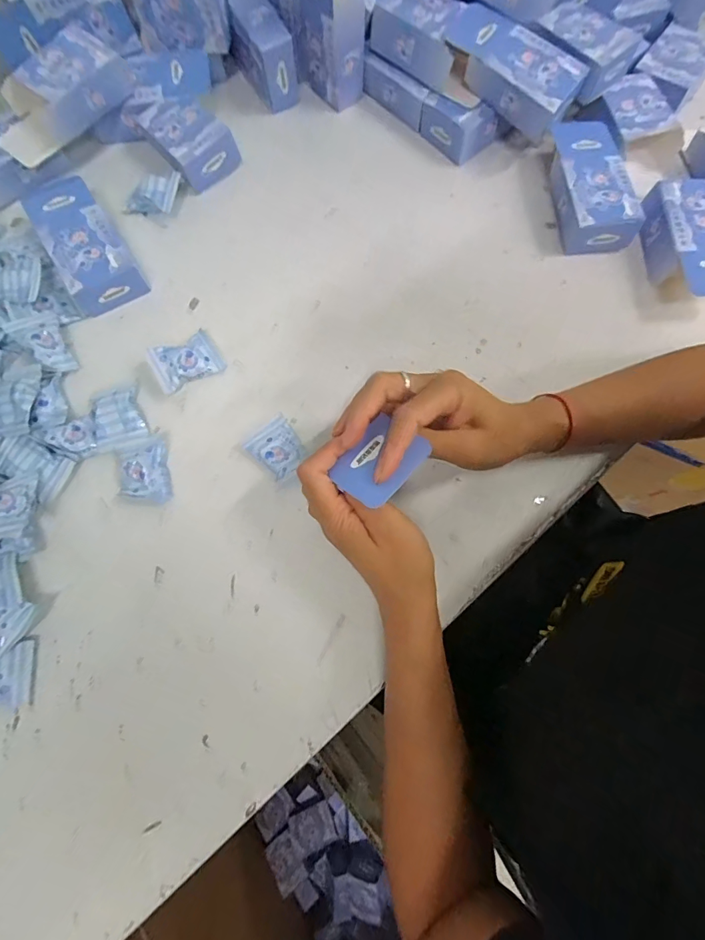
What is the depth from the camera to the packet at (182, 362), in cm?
38.8
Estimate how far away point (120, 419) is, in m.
0.363
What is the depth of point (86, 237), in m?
0.387
